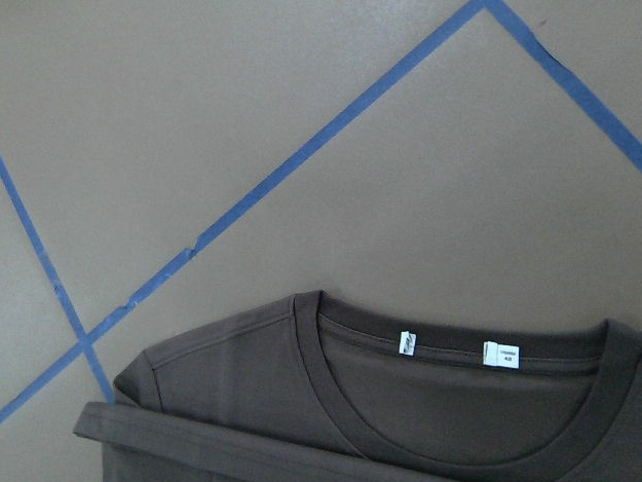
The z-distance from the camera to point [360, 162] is 31.8 cm.
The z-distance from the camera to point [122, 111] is 39.8 cm.
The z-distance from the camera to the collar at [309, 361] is 31.8 cm.
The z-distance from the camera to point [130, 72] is 39.9 cm.
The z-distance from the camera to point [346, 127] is 32.3 cm.
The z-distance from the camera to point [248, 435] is 32.5 cm.
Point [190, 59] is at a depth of 37.7 cm.
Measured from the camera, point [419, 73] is 30.8 cm away.
